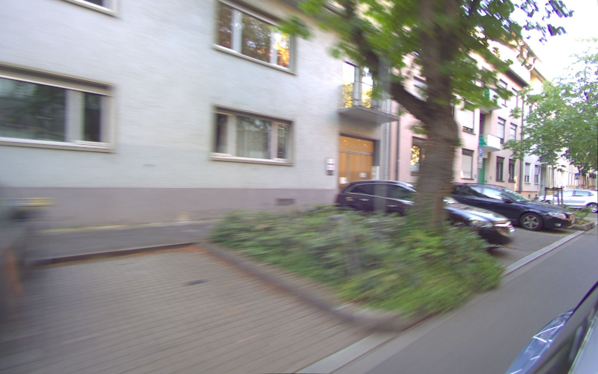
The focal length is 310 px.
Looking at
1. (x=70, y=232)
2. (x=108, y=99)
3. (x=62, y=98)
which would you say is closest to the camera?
(x=70, y=232)

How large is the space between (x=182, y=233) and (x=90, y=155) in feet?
9.04

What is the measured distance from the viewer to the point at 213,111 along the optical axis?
907 cm

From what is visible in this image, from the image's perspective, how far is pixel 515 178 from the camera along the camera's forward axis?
27636mm

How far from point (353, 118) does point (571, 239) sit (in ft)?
26.5

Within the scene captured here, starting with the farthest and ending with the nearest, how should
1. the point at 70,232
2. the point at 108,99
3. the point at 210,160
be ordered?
the point at 210,160 > the point at 108,99 > the point at 70,232

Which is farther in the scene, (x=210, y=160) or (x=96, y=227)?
(x=210, y=160)

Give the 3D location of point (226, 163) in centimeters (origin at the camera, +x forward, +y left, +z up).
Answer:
(925, 205, 59)

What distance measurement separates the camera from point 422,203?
476cm

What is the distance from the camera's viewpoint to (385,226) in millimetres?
5529

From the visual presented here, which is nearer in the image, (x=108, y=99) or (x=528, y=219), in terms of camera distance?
(x=108, y=99)

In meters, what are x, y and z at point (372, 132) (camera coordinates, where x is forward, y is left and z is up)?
(13.80, -3.46, 2.18)

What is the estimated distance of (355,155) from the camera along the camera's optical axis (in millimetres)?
13547

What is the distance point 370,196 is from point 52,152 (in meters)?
7.57

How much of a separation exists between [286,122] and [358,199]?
12.6 feet

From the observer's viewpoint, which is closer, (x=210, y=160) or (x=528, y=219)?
(x=210, y=160)

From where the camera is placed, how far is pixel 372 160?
1445 cm

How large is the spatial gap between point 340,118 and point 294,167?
3.12m

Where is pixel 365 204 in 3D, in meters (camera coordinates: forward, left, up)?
(8.58, -1.95, -0.57)

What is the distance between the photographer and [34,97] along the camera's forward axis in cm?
1056

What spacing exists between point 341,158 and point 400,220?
26.1 feet

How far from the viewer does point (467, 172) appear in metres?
20.8

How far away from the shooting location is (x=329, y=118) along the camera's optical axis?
12.0 meters
